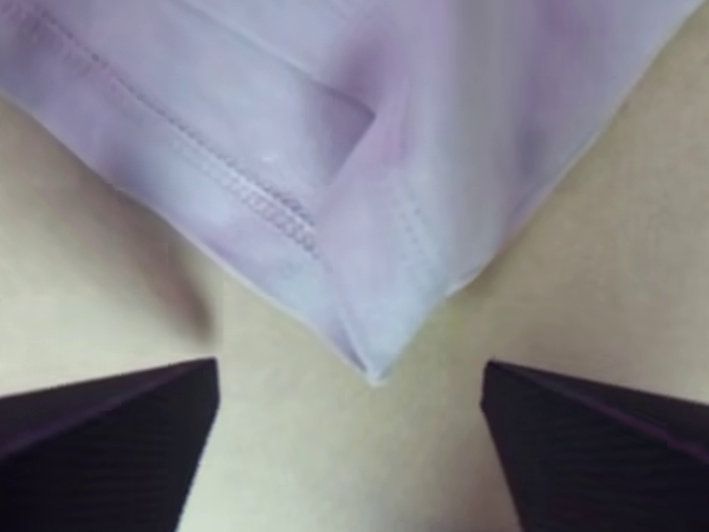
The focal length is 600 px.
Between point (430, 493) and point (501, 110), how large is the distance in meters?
0.100

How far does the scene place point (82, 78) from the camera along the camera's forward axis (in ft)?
0.321

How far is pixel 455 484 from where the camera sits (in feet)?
0.502

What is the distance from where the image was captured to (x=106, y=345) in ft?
0.390

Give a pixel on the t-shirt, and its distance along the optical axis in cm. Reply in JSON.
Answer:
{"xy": [427, 90], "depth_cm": 10.9}

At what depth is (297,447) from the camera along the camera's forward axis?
13.8cm

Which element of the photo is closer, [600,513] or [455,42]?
[600,513]

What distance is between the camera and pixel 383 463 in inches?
5.70

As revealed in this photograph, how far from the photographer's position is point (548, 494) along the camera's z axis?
0.272ft

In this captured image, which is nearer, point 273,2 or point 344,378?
point 273,2

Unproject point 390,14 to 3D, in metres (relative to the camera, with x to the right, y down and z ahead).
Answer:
(0.007, -0.047, 0.104)

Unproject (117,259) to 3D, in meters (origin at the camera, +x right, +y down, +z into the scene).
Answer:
(-0.047, -0.001, 0.113)

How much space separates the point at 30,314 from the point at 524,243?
0.108m

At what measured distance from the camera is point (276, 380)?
13.0cm

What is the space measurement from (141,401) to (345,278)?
0.055 m

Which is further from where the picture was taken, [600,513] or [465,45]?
[465,45]

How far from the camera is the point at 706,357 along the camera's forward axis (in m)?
0.157

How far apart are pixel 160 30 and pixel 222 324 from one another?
0.197 ft
